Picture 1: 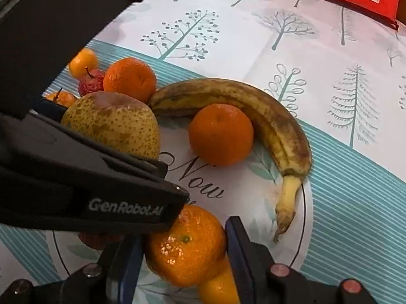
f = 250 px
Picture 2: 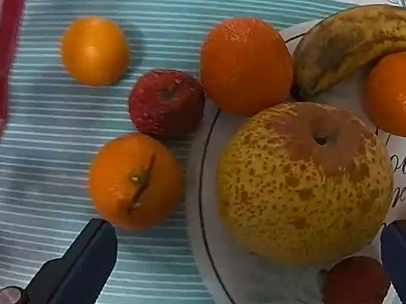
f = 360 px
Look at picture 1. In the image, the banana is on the right.
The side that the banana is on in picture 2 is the right.
